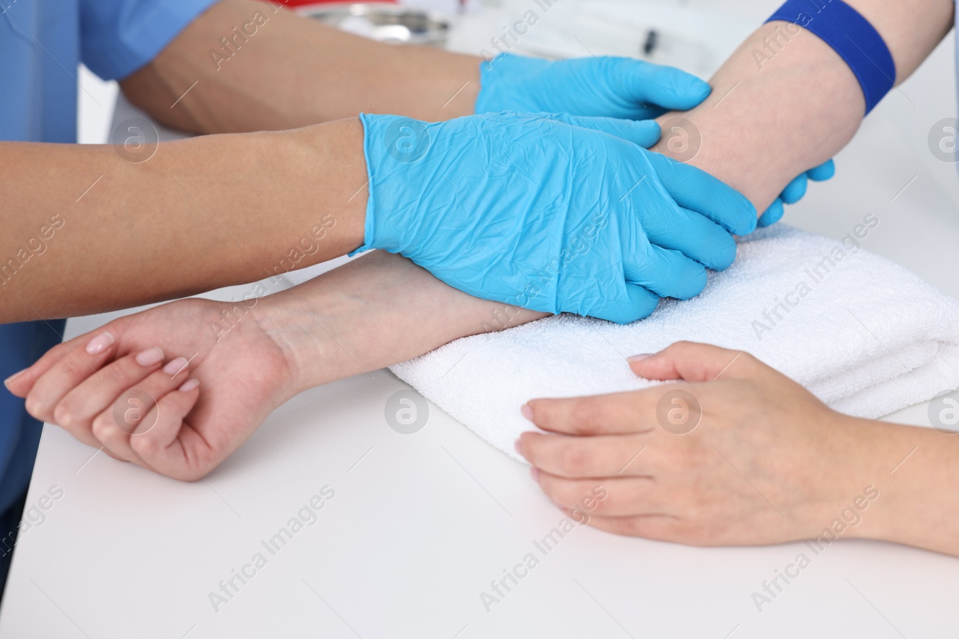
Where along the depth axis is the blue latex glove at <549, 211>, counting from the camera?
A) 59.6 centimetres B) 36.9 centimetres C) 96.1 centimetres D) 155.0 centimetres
A
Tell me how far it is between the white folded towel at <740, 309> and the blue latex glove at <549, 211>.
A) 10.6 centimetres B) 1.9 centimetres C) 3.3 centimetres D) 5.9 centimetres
A
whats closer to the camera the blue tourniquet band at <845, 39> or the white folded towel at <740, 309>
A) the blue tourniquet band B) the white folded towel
B
